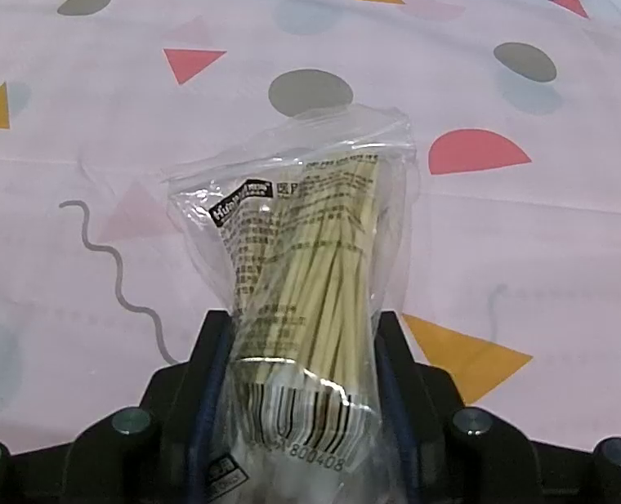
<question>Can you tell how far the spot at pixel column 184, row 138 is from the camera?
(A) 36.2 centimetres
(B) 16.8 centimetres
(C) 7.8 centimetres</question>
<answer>B</answer>
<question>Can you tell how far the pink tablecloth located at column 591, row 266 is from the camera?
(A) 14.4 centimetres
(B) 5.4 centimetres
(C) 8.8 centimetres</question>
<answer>A</answer>
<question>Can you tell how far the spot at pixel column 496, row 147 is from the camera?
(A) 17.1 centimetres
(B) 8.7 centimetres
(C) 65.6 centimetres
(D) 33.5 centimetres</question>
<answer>A</answer>
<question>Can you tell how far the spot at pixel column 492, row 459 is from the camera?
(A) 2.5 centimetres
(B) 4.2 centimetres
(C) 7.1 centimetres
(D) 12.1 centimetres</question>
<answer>C</answer>
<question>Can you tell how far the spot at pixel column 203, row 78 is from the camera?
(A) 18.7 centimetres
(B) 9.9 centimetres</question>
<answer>A</answer>
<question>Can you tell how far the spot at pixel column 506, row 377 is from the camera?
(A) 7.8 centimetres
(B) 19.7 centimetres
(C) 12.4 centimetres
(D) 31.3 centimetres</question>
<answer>C</answer>
